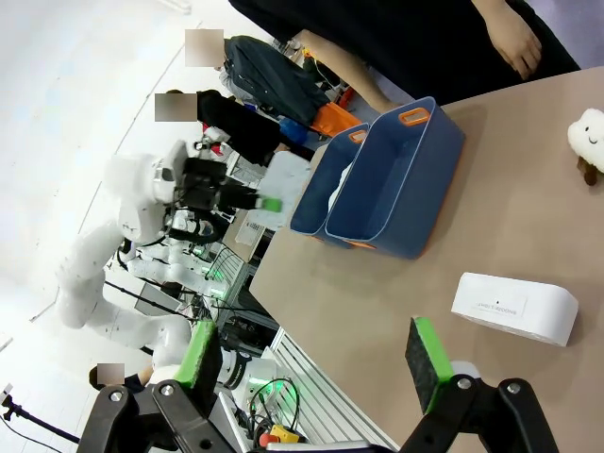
Answer this for the image: the spot at pixel x=456, y=284 closer to the camera than the spot at pixel x=86, y=188? Reply YES or NO. YES
Answer this for the image: the spot at pixel x=378, y=191 closer to the camera than the spot at pixel x=161, y=34? Reply YES or NO. YES
How far apart are the spot at pixel x=456, y=284 and the spot at pixel x=86, y=188 in real space, point to point? I get 15.4 ft.
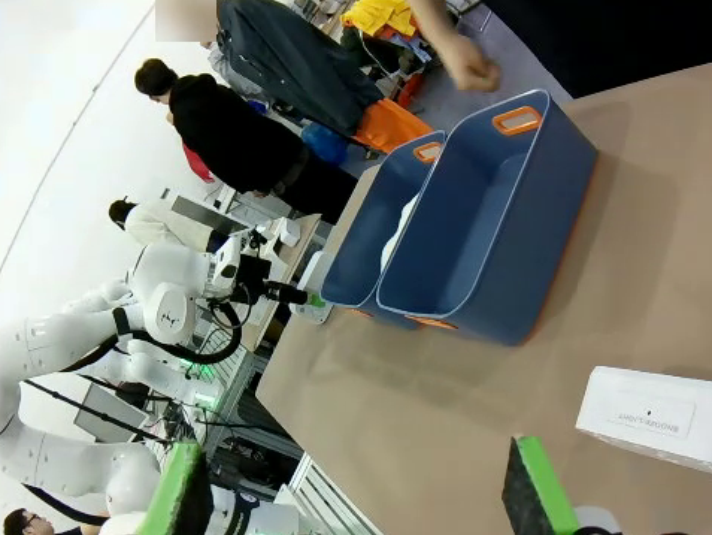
Answer this for the image: the spot at pixel x=230, y=450 closer to the camera than the spot at pixel x=51, y=253? Reply YES or NO. YES
Answer this for the image: the spot at pixel x=211, y=434 closer to the camera than the spot at pixel x=612, y=157? Reply YES or NO. NO
How far apart are the spot at pixel x=211, y=434 and the spot at pixel x=51, y=253 in real space, point to point? I get 9.6 ft.
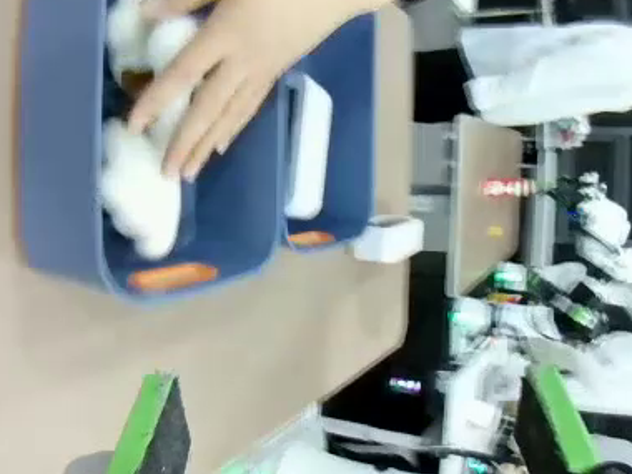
Answer this for the image: the spot at pixel x=280, y=130 closer to the camera than the spot at pixel x=381, y=433? Reply YES or NO. YES
Answer this for the image: the spot at pixel x=88, y=306 closer to the camera than the spot at pixel x=443, y=356? Reply YES or NO. YES
How far apart are the spot at pixel x=624, y=40 and the spot at pixel x=481, y=378 in real space, point to point? I get 4.0 ft.
